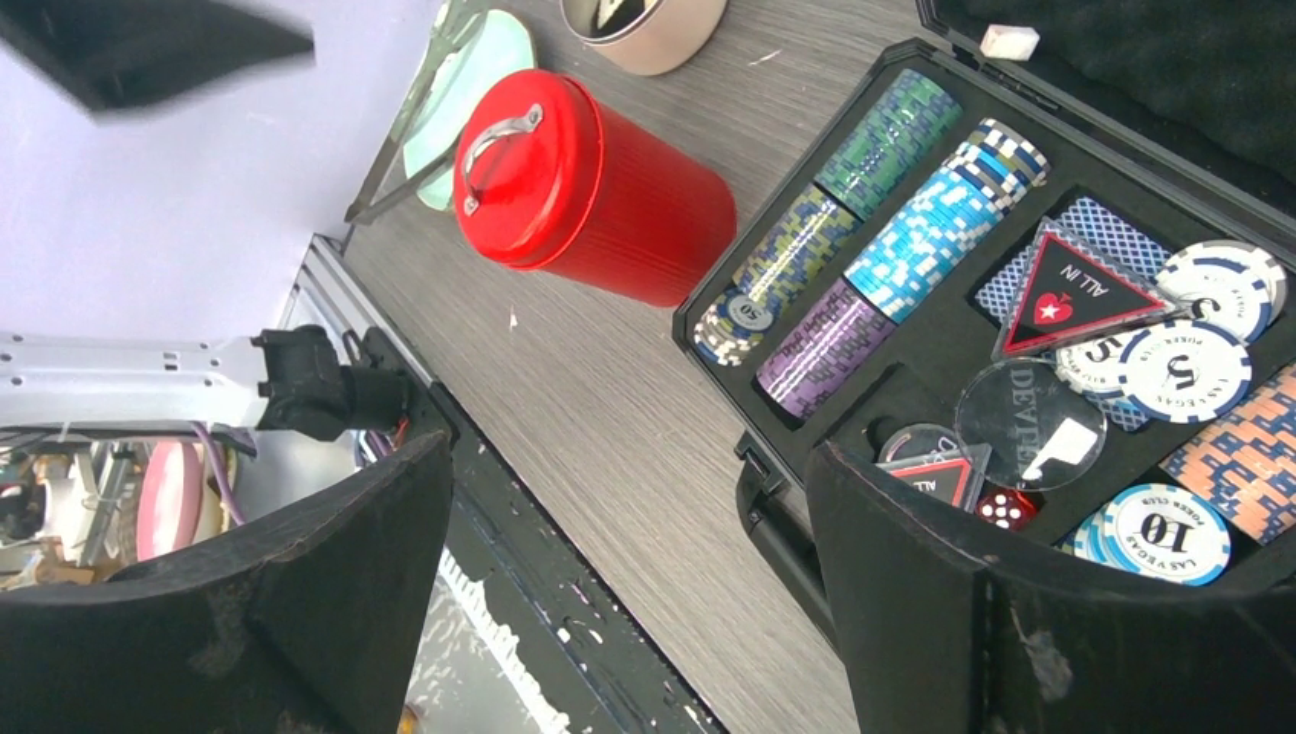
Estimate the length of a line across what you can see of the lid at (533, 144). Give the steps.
Physical span ≈ 10.2 cm
Edges: (499, 261), (555, 74)
Apparent span = sqrt((555 - 499)^2 + (261 - 74)^2) = 195 px
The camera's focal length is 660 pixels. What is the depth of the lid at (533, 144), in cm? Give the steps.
Depth = focal length * physical span / apparent span = 660 * 10.2 / 195 = 34.5 cm
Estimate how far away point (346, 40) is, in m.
0.74
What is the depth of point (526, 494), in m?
0.56
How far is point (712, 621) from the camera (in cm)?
43.4
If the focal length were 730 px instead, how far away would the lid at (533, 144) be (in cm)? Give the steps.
Depth = focal length * physical span / apparent span = 730 * 10.2 / 195 = 38.2 cm
